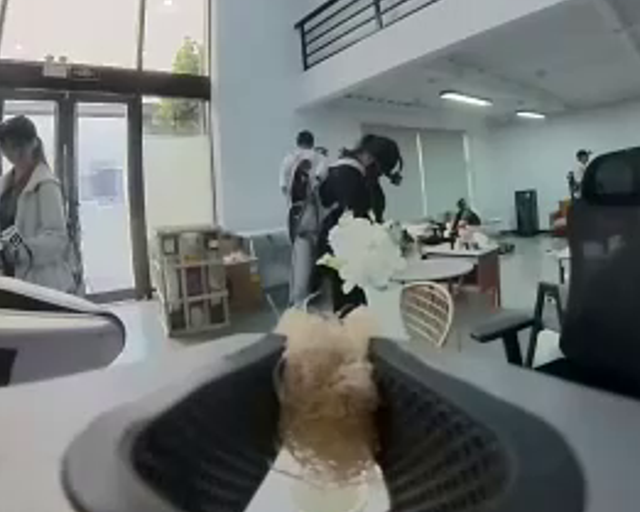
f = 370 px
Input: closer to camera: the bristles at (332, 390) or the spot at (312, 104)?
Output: the bristles at (332, 390)
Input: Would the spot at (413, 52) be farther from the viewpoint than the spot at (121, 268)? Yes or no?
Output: no
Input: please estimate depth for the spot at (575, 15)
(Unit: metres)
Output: about 2.34 m
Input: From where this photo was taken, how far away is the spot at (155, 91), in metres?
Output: about 3.82 m
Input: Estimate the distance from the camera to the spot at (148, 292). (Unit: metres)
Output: about 4.10 m
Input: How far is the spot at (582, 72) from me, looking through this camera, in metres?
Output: about 3.67 m
